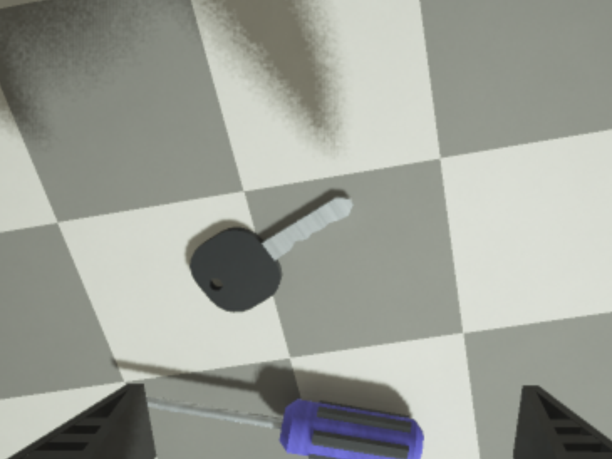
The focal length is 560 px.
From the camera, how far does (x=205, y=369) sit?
0.185 m

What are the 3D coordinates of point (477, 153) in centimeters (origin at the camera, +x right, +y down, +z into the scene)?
(4.7, -2.1, 15.0)

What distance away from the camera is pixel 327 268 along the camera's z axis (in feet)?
0.550

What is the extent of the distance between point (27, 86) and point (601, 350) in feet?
0.595

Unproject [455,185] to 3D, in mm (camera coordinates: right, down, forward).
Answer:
(42, -12, 154)

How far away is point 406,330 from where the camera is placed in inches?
6.74

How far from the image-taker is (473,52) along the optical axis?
142mm

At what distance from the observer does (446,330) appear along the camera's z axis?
169 mm

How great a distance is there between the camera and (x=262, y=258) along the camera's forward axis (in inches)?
6.54

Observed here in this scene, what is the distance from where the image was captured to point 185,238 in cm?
17.1

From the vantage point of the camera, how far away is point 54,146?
16.7 centimetres
